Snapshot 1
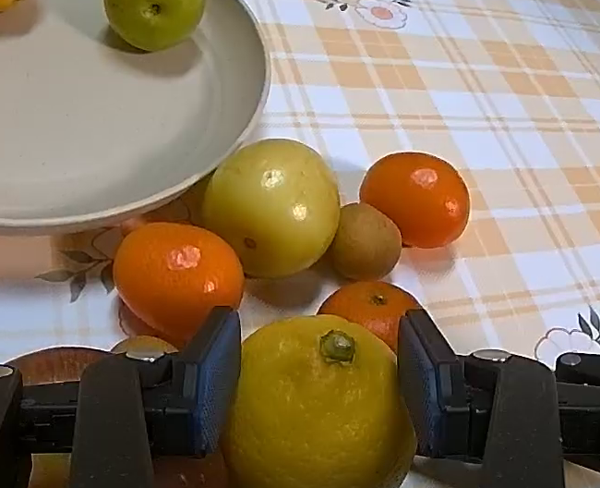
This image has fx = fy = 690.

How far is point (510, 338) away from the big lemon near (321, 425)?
13.7 centimeters
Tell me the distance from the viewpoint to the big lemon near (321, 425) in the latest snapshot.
14.4 centimeters
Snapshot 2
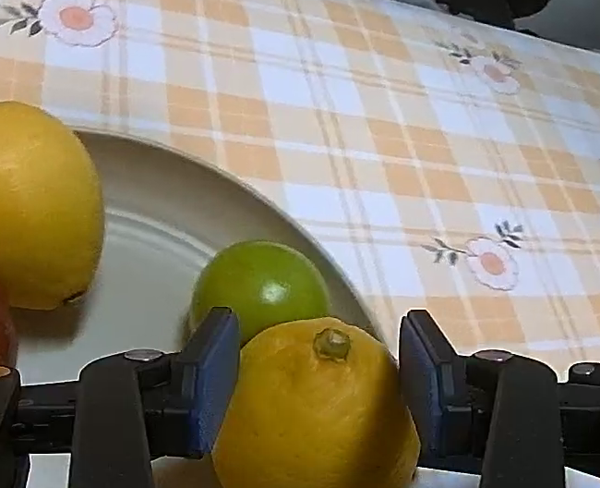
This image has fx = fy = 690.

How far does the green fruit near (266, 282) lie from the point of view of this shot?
20.5 centimeters
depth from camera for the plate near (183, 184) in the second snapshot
24.3 centimeters
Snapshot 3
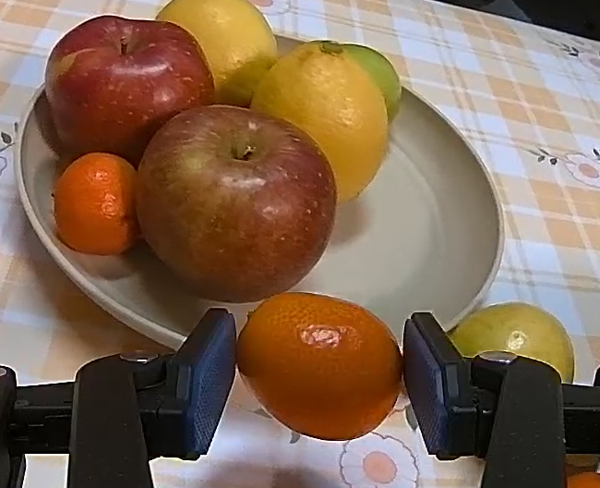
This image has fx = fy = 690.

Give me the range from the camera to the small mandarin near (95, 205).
22.2 centimeters
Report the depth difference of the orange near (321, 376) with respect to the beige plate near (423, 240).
-14.2 centimeters
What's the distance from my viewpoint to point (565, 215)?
33.7 centimeters
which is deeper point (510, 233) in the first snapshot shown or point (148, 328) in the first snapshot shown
point (510, 233) in the first snapshot shown
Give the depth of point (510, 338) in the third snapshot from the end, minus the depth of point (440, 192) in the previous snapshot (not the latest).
-8.0 centimeters
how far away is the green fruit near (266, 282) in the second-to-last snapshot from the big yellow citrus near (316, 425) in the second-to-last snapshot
6.7 centimeters
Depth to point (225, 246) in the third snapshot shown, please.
20.4 centimeters
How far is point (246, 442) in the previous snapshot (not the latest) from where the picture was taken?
15.1 centimeters
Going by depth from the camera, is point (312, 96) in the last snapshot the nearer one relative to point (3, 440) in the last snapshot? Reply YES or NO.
NO
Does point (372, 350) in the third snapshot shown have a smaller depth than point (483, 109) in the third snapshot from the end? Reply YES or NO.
YES
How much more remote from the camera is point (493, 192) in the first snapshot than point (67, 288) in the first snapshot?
8.4 centimeters
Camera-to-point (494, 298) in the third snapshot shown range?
28.4 centimeters
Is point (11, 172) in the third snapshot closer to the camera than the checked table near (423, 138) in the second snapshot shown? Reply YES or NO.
YES
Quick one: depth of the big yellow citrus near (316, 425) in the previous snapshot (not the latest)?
14.6 centimeters
